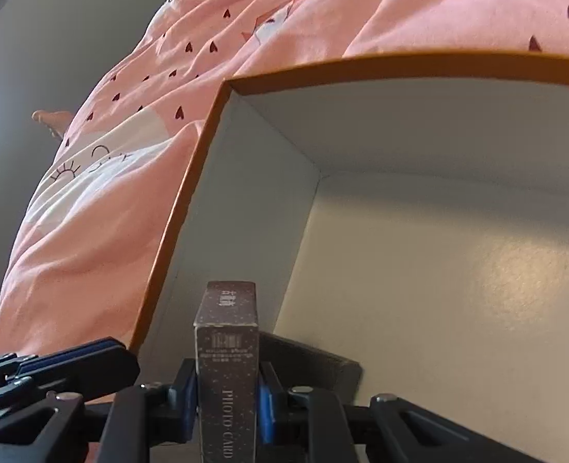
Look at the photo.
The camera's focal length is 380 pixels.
### How far is the dark grey box at pixel (313, 359) from where the picture was taken? (in meters)
0.202 m

### At what distance from the camera does the point at pixel (390, 62) appear? (in meters)
0.148 m

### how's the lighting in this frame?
Dim and uneven, with a soft glow on the right.

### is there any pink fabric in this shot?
Yes, there is.

### Is it the spot at pixel (41, 257) or the spot at pixel (204, 135) that's closer to the camera?
the spot at pixel (204, 135)

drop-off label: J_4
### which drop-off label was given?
J_4

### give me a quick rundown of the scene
Looking down into a white-lined open box or tray with a brown rim, resting by pink printed fabric. Black gripper parts run along the bottom, with a small upright dark grey-brown box in front of them. Another dark item sits behind it in the corner of the container.

### Tell me the distance between the camera and the spot at pixel (319, 368). (in meters)
0.200 m

